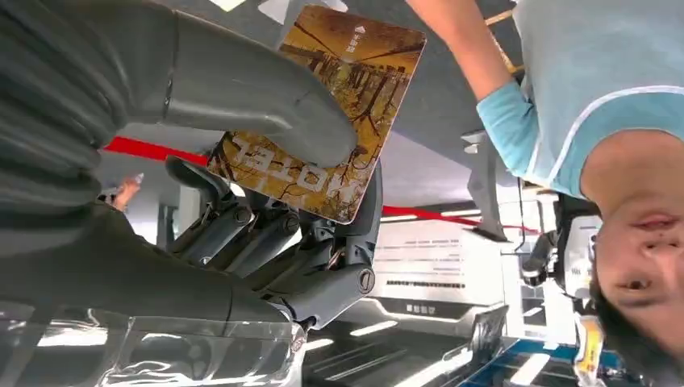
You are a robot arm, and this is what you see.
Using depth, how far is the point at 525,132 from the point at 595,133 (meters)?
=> About 0.110 meters, straight-line.
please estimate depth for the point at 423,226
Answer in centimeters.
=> Its depth is about 745.6 centimeters.
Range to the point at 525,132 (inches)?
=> Somewhere near 24.0 inches.
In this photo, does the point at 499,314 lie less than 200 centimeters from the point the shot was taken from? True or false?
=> False.
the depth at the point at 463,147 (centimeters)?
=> I'd say 368.7 centimeters.
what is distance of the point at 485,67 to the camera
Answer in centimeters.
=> Depth: 58.6 centimeters.
